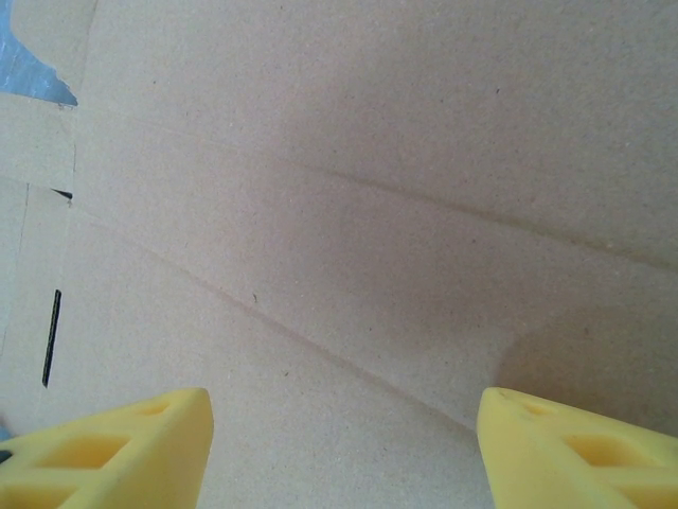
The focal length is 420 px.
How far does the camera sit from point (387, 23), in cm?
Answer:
Seen from the camera, point (387, 23) lies at a depth of 11.7 cm.
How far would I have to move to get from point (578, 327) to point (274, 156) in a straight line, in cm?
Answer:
The straight-line distance between point (578, 327) and point (274, 156) is 10.3 cm.
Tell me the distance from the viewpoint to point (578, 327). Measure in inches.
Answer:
Point (578, 327) is at a depth of 3.6 in.
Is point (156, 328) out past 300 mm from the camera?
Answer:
no
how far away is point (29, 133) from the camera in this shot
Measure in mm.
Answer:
The distance from the camera to point (29, 133) is 251 mm.
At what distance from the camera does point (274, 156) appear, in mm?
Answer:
Along the camera's viewing axis, point (274, 156) is 141 mm out.
